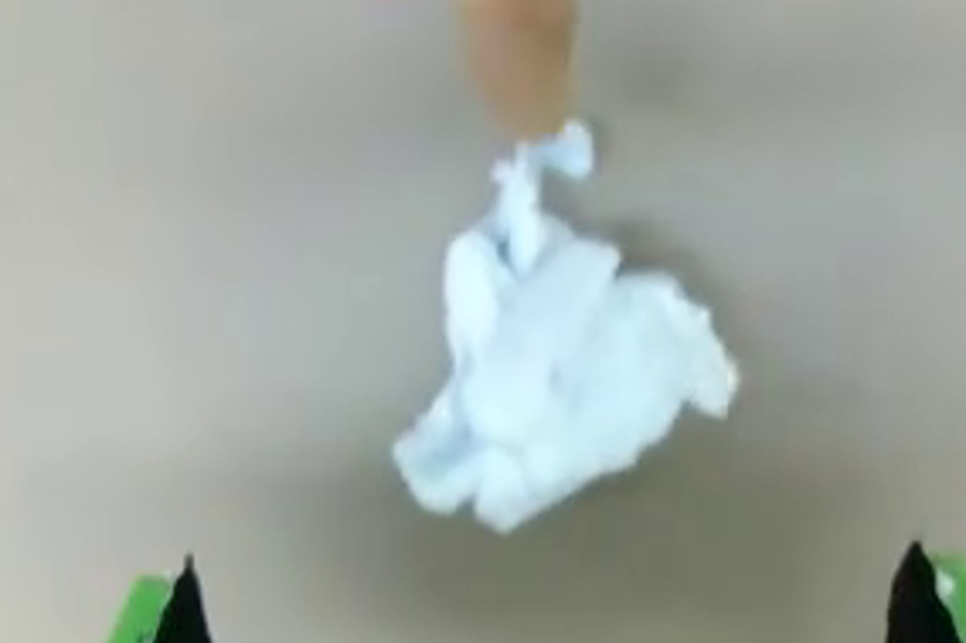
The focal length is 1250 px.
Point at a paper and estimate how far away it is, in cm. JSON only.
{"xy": [579, 358], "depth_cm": 19.4}
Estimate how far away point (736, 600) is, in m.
0.232
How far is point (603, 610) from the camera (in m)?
0.236
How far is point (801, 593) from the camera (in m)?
0.230
